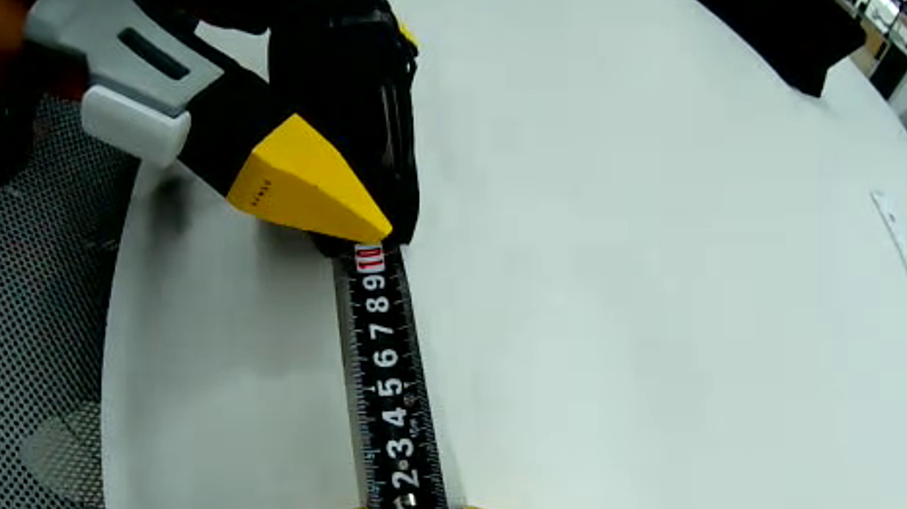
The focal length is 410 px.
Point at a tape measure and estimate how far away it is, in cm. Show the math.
Position in the image: (393, 414)
Edges: (349, 402), (426, 392)
Span in the image = sqrt((426 - 349)^2 + (402 - 392)^2) = 78 px
Actual span ≈ 2.4 cm
Depth = focal length * actual span / span in the image = 410 * 2.4 / 78 = 12.6 cm
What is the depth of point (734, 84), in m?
0.23
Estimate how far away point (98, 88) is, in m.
0.07
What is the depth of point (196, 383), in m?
0.15
